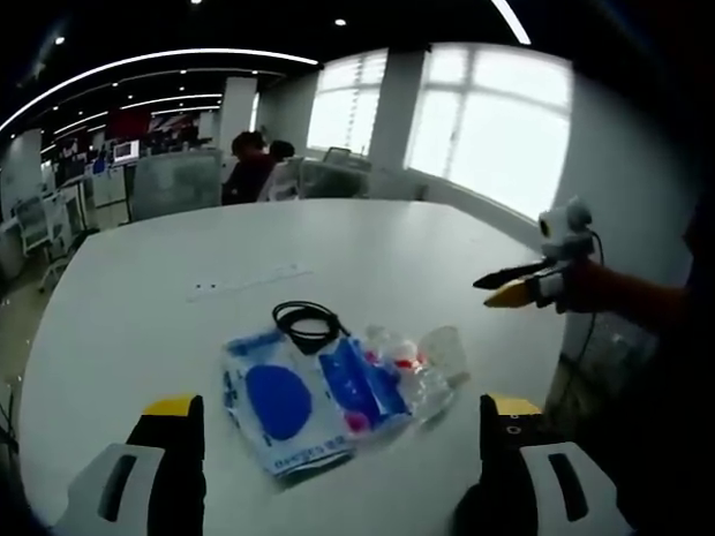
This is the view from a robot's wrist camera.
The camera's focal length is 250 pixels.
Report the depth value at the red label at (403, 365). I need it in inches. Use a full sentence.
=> The red label at (403, 365) sits 12.3 in from the camera.
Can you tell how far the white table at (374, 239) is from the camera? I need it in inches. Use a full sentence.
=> Measured from the camera, the white table at (374, 239) is 32.0 in away.
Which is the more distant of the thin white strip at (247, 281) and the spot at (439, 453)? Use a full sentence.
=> Between the thin white strip at (247, 281) and the spot at (439, 453), the object deeper in the scene is the thin white strip at (247, 281).
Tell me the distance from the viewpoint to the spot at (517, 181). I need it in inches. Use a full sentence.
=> The distance between the lens and the spot at (517, 181) is 72.3 in.
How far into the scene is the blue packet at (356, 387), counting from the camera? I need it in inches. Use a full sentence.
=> The camera is separated from the blue packet at (356, 387) by 11.4 in.
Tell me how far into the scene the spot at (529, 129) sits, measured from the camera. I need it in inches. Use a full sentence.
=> In camera coordinates, the spot at (529, 129) has a depth of 61.6 in.
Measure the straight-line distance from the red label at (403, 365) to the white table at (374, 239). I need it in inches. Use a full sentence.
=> The 3D distance between the red label at (403, 365) and the white table at (374, 239) comes to 21.7 in.
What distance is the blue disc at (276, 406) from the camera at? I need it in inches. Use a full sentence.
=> The blue disc at (276, 406) appears at a camera distance of 10.1 in.
